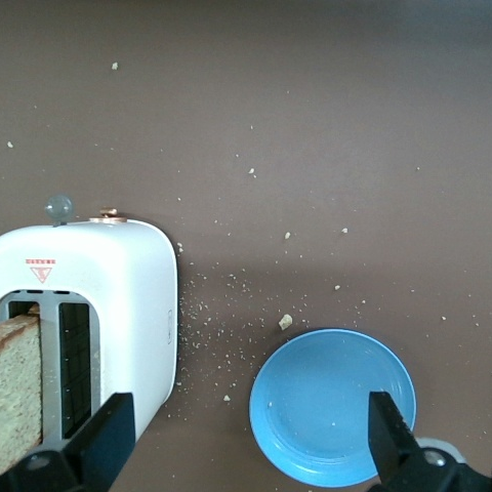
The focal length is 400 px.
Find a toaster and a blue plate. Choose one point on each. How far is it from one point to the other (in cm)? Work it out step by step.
Toaster: pixel (100, 276), depth ≈ 31.7 cm
Blue plate: pixel (312, 388), depth ≈ 48.4 cm
Offset across the image ≈ 23.6 cm
Depth offset = 48.4 − 31.7 = 16.7 cm
Total distance = √(offset across the image² + depth offset²) = √(23.6² + 16.7²) = 28.9 cm
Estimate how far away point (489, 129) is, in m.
0.46
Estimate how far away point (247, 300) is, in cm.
48.1
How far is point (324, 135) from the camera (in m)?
0.46
